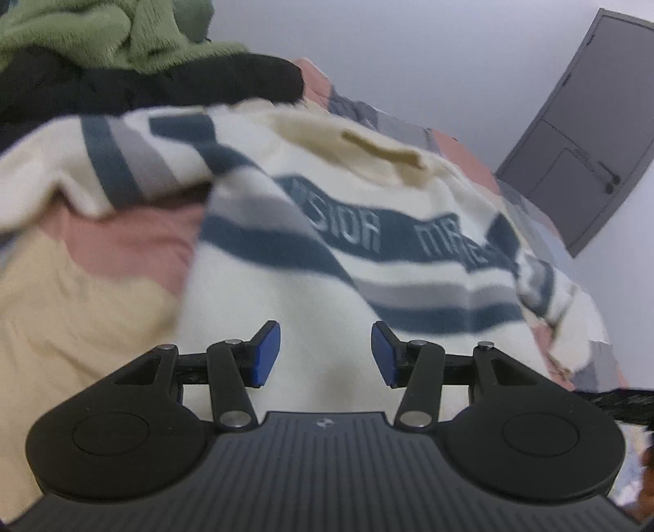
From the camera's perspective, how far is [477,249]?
413 millimetres

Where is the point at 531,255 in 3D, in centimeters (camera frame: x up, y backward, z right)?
(1.2, -59.1, 46.3)

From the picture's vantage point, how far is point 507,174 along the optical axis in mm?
1759

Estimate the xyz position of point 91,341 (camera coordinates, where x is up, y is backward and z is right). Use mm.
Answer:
(-53, -151, -156)

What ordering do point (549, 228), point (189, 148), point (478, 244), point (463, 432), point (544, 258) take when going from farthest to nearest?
1. point (549, 228)
2. point (544, 258)
3. point (478, 244)
4. point (189, 148)
5. point (463, 432)

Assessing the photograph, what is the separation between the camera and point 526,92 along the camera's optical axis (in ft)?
4.732

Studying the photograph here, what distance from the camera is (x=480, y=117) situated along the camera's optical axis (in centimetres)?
162.0

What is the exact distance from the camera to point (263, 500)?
3.8 cm

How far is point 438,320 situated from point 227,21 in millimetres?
1852

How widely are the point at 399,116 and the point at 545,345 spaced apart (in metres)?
1.624

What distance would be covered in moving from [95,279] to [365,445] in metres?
0.234

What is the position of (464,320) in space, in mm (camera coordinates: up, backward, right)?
(-66, -315, 151)

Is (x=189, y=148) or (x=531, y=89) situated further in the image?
(x=531, y=89)

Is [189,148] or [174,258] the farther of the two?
[189,148]

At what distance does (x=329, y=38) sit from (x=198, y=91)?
134.9cm

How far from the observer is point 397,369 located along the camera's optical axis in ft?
0.337

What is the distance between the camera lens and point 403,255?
336 mm

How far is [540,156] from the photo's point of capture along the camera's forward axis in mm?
1486

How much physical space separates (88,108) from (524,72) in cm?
211.6

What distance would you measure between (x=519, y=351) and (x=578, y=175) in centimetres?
151.4

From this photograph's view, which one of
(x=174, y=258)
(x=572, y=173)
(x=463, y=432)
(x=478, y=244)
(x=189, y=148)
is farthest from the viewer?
(x=572, y=173)

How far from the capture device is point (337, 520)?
0.035m

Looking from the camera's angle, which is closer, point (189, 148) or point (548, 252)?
point (189, 148)
